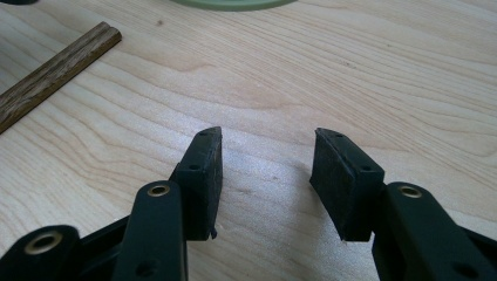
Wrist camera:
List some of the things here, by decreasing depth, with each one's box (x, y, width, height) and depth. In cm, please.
- brown wooden stick: [0, 22, 122, 111]; 12.0 cm
- black object: [311, 129, 186, 151]; 5.9 cm
- black object: [0, 128, 223, 153]; 5.9 cm

